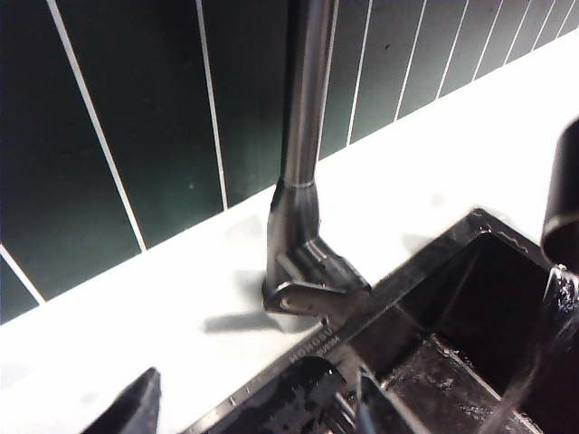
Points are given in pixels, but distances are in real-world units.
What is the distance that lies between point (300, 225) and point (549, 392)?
38.1 cm

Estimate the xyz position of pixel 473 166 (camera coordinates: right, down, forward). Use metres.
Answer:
(0.222, -0.065, 0.519)

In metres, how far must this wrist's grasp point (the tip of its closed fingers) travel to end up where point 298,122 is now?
0.167

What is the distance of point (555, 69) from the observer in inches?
27.68

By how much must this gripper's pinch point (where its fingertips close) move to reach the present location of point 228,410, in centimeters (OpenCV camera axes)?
(-4.1, 10.3, 20.7)

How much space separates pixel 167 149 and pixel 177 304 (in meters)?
0.147

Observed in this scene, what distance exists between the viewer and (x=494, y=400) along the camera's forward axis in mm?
519

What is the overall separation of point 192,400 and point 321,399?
98 mm

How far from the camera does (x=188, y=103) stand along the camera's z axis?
27.7cm

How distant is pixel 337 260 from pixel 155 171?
14.5 cm

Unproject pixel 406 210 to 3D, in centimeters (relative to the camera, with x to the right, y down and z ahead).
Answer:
(12.3, -0.9, 46.3)

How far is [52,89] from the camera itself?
8.57 inches

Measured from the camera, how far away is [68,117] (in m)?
0.231

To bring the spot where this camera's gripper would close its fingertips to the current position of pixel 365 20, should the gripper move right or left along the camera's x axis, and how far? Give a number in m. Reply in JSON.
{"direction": "right", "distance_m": 0.065}

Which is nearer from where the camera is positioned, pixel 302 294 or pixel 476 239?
pixel 302 294

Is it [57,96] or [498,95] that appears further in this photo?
[498,95]

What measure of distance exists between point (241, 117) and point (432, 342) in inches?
16.52

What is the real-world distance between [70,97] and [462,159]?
1.486 feet

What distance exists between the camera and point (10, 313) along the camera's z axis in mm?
284

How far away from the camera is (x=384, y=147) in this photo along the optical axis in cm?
47.4

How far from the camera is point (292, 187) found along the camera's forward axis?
0.888 ft

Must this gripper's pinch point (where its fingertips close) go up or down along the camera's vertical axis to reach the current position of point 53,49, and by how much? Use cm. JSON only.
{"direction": "up", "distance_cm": 12.3}

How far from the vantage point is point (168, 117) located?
10.76 inches

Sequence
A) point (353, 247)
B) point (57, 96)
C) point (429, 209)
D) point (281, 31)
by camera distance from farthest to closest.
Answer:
1. point (429, 209)
2. point (353, 247)
3. point (281, 31)
4. point (57, 96)

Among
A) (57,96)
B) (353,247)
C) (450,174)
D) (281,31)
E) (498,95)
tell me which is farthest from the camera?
(498,95)

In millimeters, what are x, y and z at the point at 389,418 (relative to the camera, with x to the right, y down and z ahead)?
(18, 38, 79)

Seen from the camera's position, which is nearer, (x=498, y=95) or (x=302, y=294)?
(x=302, y=294)
